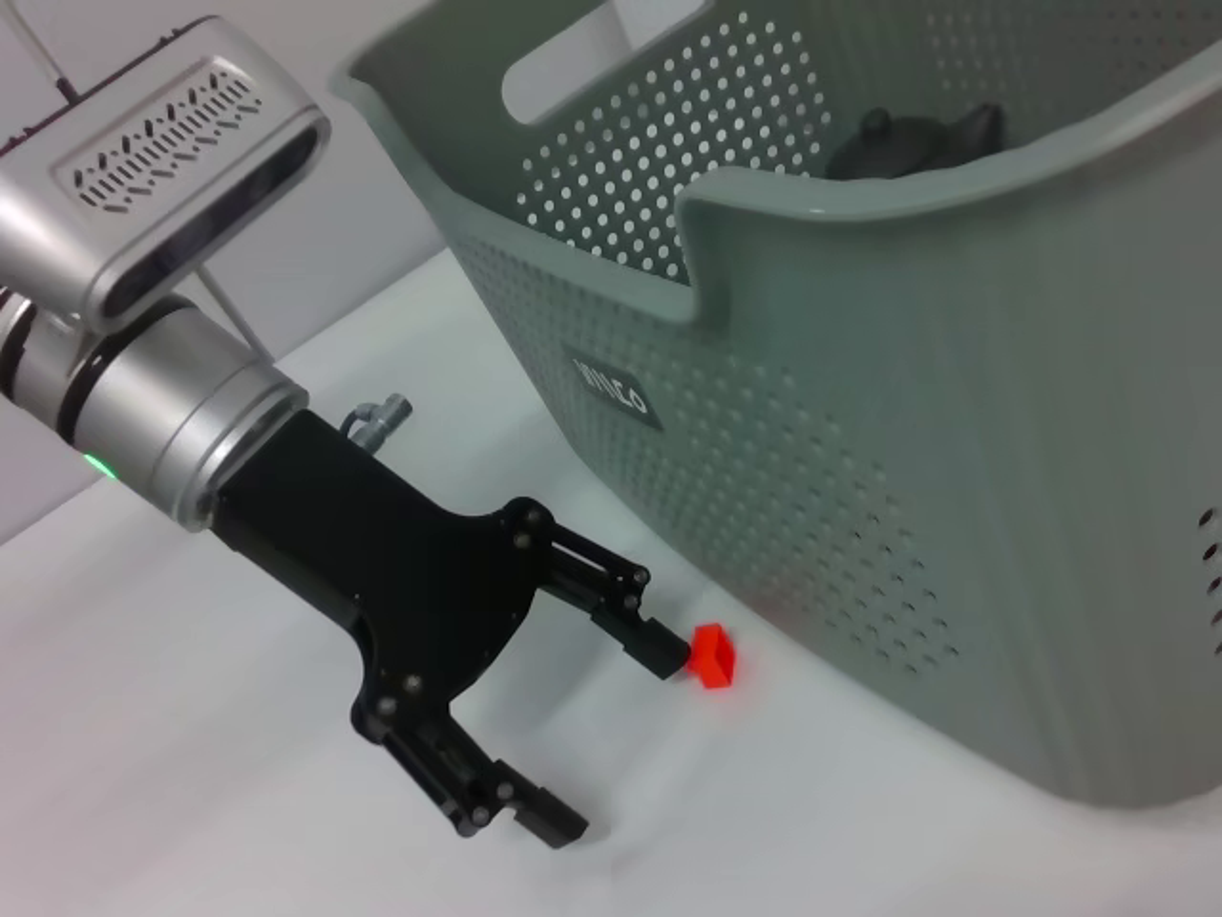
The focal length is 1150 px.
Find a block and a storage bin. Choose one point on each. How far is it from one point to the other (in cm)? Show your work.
Block: pixel (711, 660), depth ≈ 38.4 cm
Storage bin: pixel (993, 497), depth ≈ 22.3 cm
Difference across the image ≈ 7.2 cm
Depth difference = 38.4 − 22.3 = 16.1 cm
Straight-line distance = √(difference across the image² + depth difference²) = √(7.2² + 16.1²) = 17.6 cm
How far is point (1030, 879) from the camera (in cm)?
29.7
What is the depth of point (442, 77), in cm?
46.5
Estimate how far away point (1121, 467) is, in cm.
21.2
